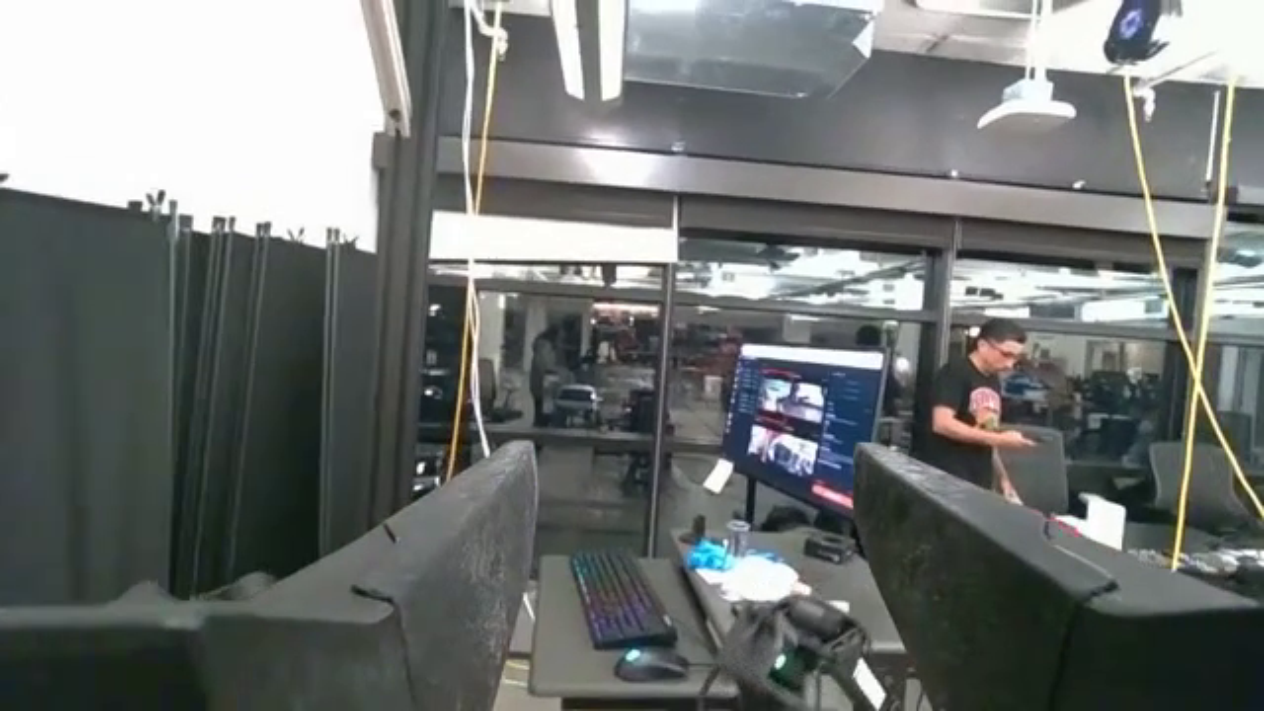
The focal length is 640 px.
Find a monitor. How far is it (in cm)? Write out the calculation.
Position in the image: (804, 405)
Endpoints: (789, 494), (815, 348)
Size in pixels = √((815 - 789)² + (494 - 348)²) = 148 px
Real size ≈ 30.1 cm
Depth = focal length · real size / size in pixels = 640 · 30.1 / 148 = 130.2 cm
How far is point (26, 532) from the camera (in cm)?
172.4
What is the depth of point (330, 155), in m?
3.022
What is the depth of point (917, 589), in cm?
8.5
